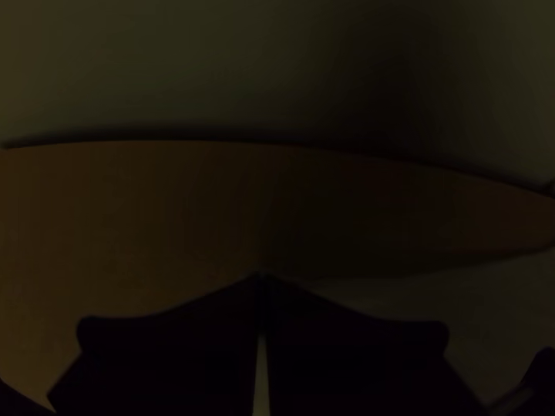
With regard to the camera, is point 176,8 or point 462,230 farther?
point 462,230

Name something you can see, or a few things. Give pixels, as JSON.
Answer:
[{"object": "t-shirt", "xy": [510, 296]}]

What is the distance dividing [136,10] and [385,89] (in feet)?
0.537

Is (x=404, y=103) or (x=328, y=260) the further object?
(x=404, y=103)

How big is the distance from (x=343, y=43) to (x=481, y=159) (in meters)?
0.204

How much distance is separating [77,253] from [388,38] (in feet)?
0.743

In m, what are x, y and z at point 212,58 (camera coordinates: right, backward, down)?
(-0.037, -0.137, -0.089)

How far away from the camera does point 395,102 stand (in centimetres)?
17.3

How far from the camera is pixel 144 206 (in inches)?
5.68

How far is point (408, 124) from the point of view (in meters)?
0.193

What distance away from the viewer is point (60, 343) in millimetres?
103

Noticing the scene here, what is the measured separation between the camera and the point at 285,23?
118mm

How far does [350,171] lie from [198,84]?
0.363 feet

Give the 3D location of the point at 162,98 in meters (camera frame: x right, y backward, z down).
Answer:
(-0.079, -0.161, -0.077)

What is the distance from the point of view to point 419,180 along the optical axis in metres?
0.156

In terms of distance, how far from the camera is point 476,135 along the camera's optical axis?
0.649 ft

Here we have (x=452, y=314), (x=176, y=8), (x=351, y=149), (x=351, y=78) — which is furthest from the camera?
(x=351, y=149)

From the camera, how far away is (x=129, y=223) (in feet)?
0.457
